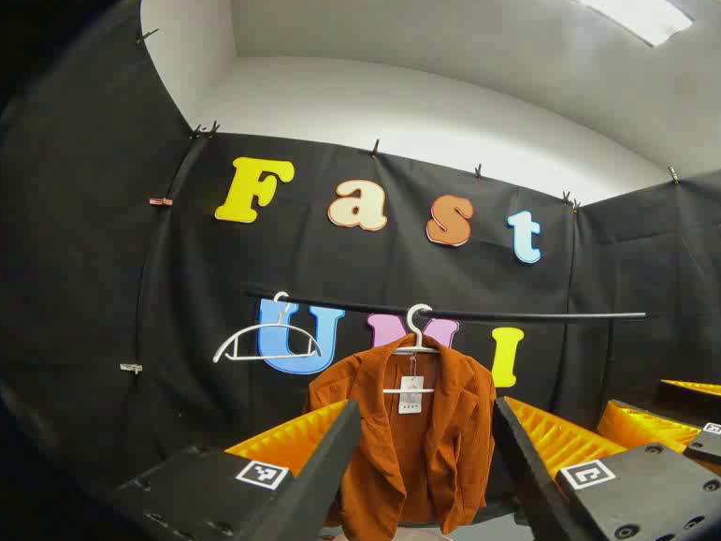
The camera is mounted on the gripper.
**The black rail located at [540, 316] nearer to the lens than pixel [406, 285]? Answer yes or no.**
yes

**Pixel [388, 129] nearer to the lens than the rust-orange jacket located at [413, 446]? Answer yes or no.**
no

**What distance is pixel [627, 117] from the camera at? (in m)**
about 1.508m

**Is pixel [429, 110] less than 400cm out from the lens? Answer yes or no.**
yes

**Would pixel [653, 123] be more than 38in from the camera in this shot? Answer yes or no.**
yes

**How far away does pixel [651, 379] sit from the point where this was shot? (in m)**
about 0.613m

